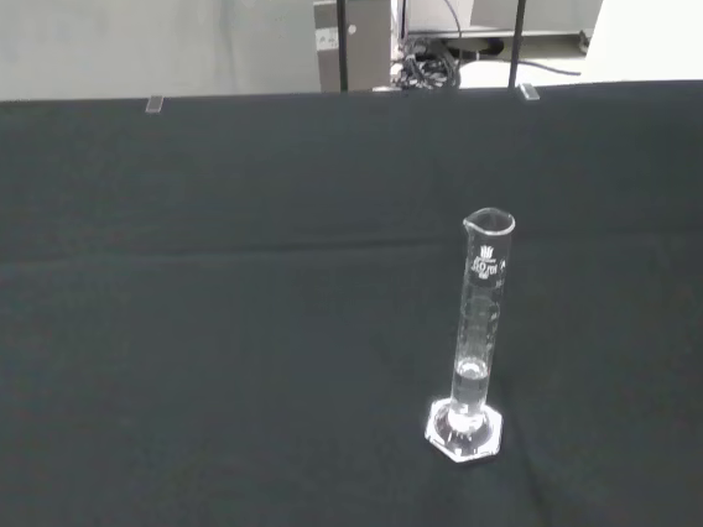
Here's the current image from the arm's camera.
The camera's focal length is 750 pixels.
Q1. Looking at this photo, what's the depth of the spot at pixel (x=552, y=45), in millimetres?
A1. That's 2682 mm.

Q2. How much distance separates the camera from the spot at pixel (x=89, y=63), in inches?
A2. I'd estimate 76.1 in.

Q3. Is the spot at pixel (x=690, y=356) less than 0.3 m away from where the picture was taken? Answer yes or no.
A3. no

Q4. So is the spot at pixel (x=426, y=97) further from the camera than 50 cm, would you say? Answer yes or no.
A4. yes

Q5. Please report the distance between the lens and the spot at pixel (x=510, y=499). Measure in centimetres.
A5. Roughly 53.3 cm.

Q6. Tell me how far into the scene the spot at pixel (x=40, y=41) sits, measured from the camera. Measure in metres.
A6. 1.866 m, roughly.

